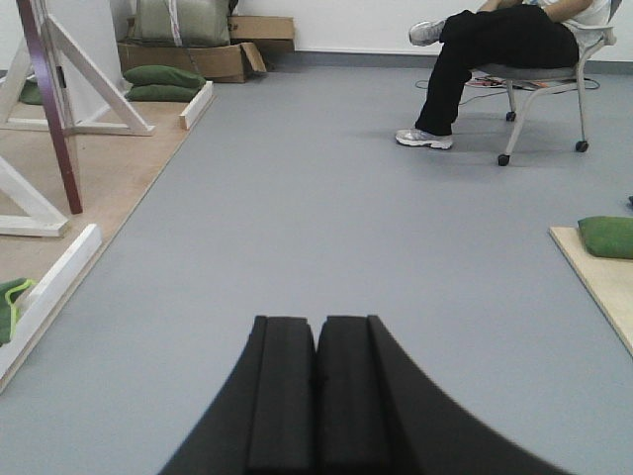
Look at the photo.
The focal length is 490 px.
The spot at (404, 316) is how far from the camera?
1.44 m.

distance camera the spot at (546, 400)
1.20 m.

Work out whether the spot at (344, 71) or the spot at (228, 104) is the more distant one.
The spot at (344, 71).

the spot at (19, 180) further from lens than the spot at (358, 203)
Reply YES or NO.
NO.

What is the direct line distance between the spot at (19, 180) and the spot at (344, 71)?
2.63 m.

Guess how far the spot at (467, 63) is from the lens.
2.30 m.

